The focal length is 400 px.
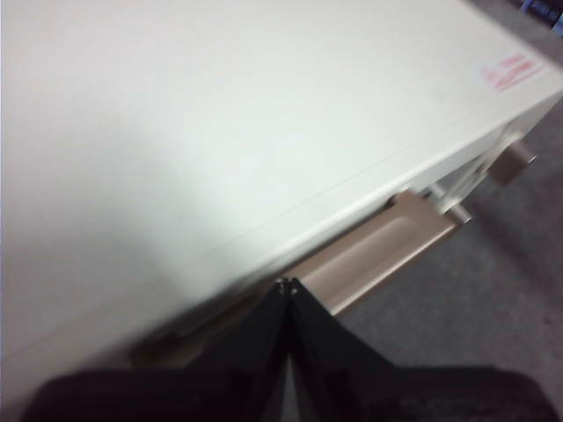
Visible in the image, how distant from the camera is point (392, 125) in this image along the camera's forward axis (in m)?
0.194

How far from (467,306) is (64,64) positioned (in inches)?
14.47

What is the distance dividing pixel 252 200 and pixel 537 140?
1.725 feet

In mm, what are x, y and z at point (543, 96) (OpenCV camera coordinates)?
(147, -67, 231)

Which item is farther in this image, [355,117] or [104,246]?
[355,117]

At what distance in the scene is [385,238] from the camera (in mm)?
170

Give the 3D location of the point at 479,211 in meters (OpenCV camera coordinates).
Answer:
(0.214, 0.000, 0.448)

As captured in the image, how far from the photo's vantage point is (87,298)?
0.405 ft

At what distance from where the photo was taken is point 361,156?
17.8 cm

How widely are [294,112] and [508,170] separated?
0.527 feet

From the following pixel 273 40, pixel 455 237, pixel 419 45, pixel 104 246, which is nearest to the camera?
pixel 104 246

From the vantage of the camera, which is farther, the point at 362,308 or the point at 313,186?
the point at 362,308

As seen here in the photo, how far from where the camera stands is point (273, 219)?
0.151 m

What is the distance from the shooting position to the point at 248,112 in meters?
0.182

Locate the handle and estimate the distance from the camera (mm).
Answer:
(377,250), 166 mm

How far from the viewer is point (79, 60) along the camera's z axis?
0.600ft

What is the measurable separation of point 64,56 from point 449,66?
20.2cm

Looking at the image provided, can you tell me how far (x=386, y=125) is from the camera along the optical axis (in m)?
0.194
